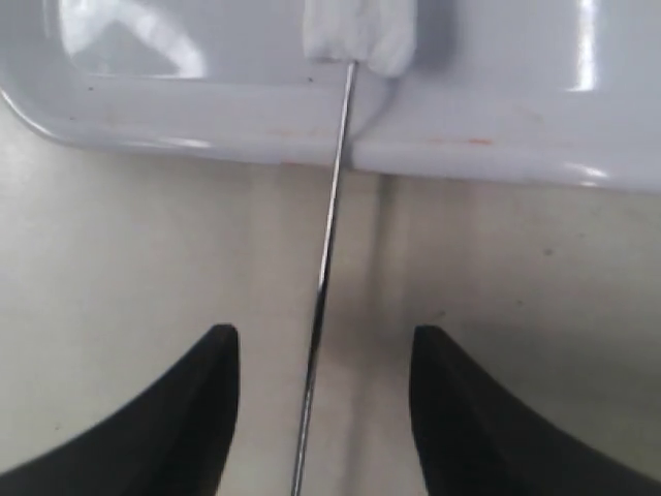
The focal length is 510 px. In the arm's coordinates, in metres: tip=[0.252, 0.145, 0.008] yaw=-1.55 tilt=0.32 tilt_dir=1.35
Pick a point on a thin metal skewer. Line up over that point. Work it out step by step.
Thin metal skewer: at (320, 305)
Spot straight below the gripper: (356, 312)
Error right in the picture ≈ -0.011 m
Error up in the picture ≈ 0.000 m
Picture right, in the arm's axes = (cos(yaw), sin(yaw)) = (cos(-1.55), sin(-1.55)) = (0.021, -1.000)
Picture up, in the arm's axes = (-sin(yaw), cos(yaw)) = (1.000, 0.021)
Move = error right × picture right + error up × picture up = -0.011 × (0.021, -1.000) + 0.000 × (1.000, 0.021) = (0.000, 0.011) m
Target = tip + move = (0.252, 0.145) + (0.000, 0.011) = (0.252, 0.156) m
Distance to move = √(0.000² + 0.011²) = 0.011 m
Lined up already (within 0.02 m)? 0.011 < 0.02, so yes
